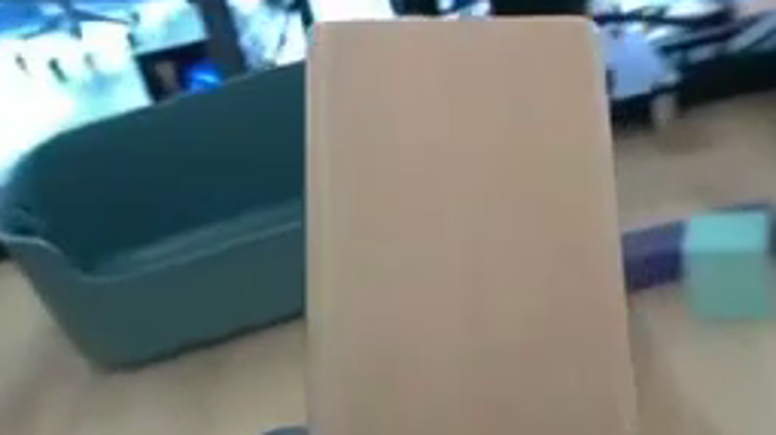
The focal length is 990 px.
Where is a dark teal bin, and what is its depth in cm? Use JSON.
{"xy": [150, 208], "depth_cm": 53.6}
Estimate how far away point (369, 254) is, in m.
0.092
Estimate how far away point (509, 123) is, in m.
0.094
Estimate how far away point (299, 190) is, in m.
0.544
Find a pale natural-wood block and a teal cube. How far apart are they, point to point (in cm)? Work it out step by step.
Pale natural-wood block: at (476, 433), depth ≈ 8.8 cm
Teal cube: at (731, 287), depth ≈ 37.4 cm
Difference in the image plane ≈ 13.2 cm
Depth difference = 37.4 − 8.8 = 28.6 cm
Straight-line distance = √(difference in the image plane² + depth difference²) = √(13.2² + 28.6²) = 31.5 cm
